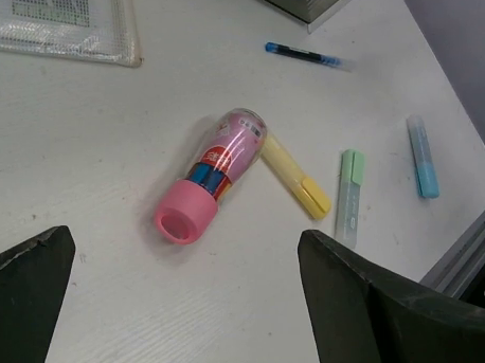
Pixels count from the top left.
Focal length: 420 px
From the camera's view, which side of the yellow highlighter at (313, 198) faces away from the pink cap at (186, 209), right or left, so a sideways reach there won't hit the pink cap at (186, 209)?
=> right
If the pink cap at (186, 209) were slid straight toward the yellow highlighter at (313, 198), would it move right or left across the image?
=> right
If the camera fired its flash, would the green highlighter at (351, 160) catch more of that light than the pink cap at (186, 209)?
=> no
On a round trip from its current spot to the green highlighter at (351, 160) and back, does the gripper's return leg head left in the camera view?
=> yes
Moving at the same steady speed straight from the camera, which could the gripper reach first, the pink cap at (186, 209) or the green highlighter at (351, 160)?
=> the pink cap
